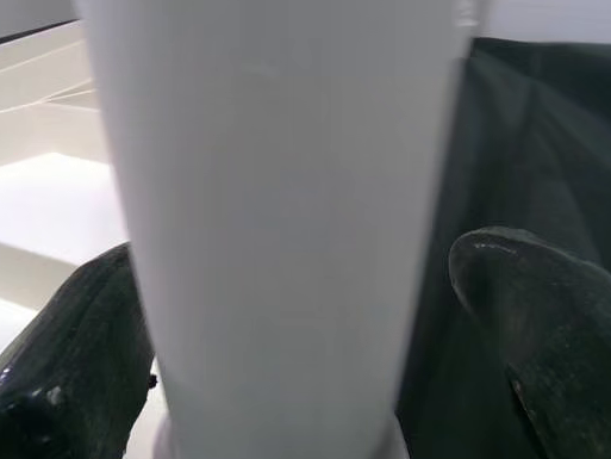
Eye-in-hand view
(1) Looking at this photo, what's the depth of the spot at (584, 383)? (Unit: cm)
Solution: 6.5 centimetres
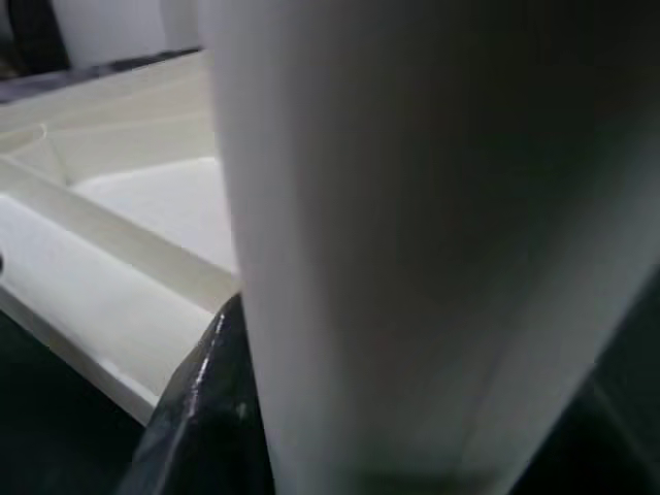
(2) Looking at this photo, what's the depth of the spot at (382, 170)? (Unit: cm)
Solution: 4.5 centimetres
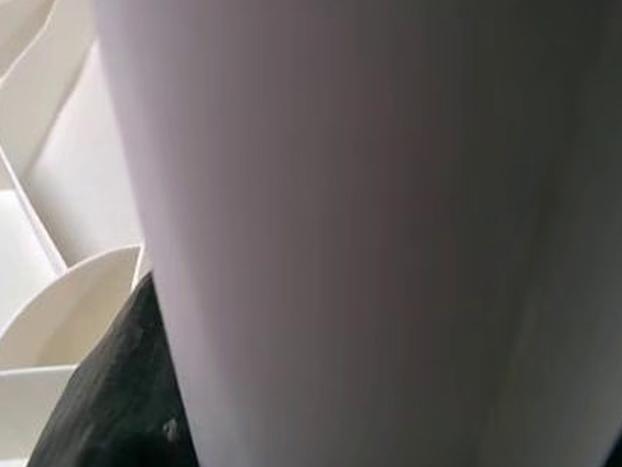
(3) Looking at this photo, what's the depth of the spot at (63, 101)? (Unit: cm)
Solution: 24.4 centimetres
